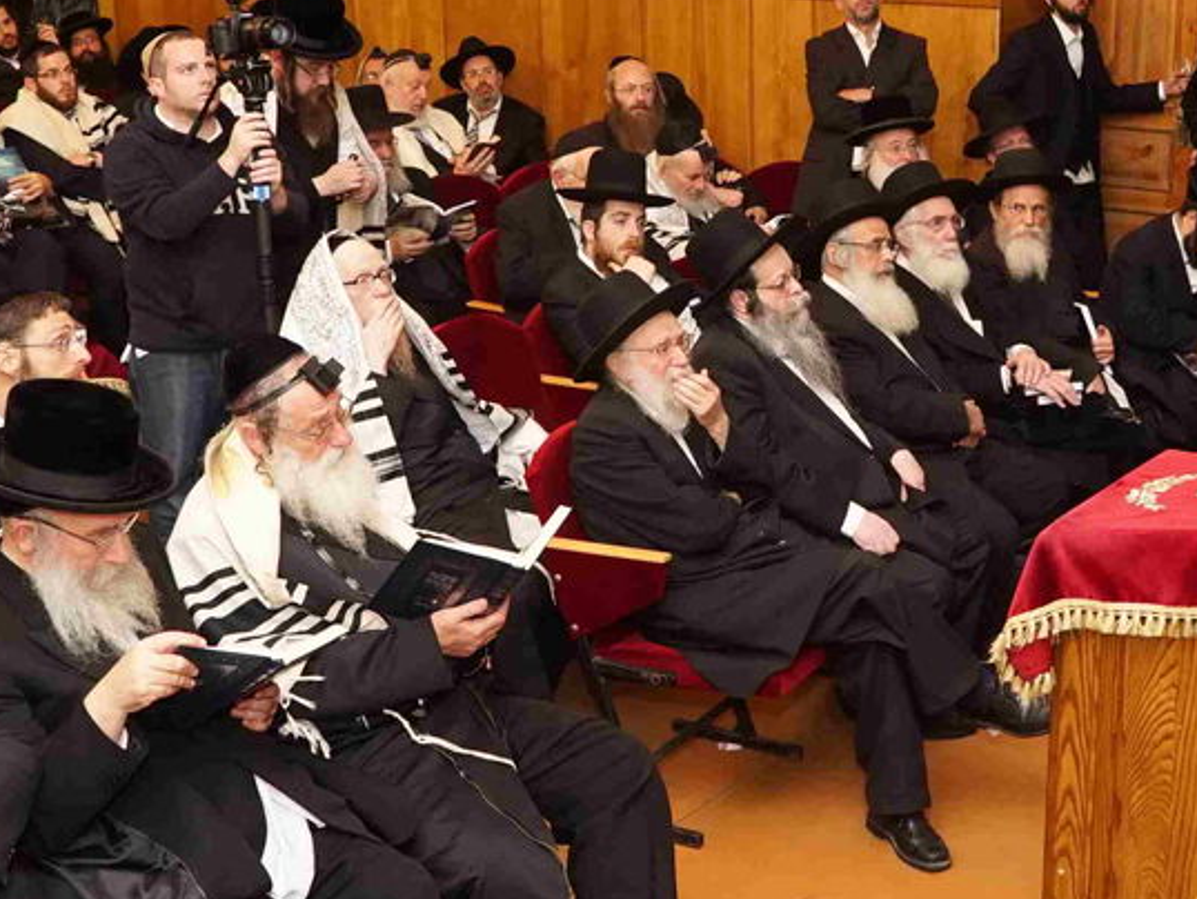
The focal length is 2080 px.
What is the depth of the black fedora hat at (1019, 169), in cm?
665.0
